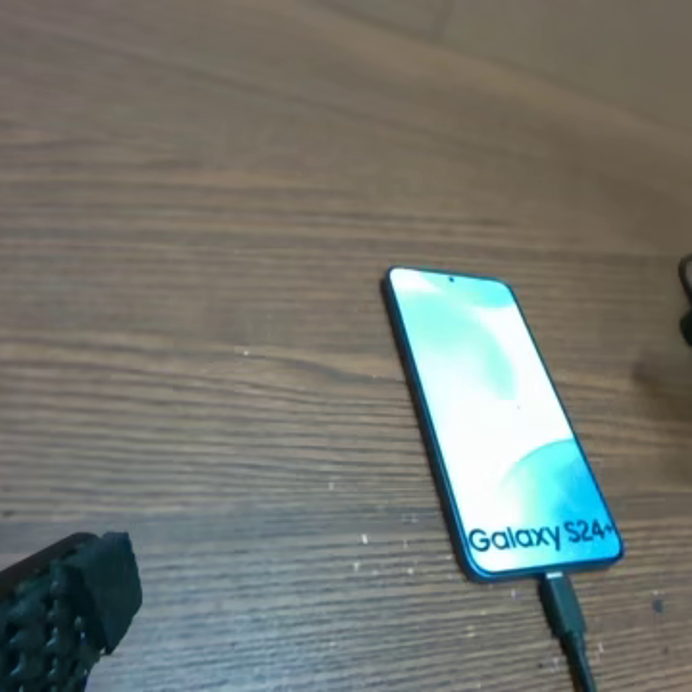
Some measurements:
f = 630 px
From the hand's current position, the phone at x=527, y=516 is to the right.
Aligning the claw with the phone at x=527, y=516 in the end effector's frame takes 4.3 cm to the right and 9.7 cm down.
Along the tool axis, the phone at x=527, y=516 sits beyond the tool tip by 12.3 cm.
